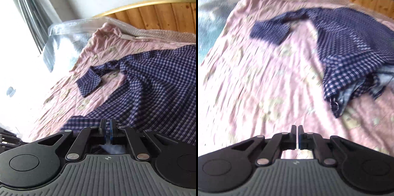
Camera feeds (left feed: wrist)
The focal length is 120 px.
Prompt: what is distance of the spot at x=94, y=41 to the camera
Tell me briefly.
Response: The spot at x=94, y=41 has a depth from the camera of 64.6 centimeters.

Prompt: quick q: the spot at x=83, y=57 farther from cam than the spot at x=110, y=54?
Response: Yes

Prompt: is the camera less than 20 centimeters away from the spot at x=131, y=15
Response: No

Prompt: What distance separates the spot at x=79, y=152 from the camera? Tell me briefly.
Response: The spot at x=79, y=152 sits 6.3 centimeters from the camera.

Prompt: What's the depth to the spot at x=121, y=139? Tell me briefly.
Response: In this image, the depth of the spot at x=121, y=139 is roughly 8.9 centimeters.

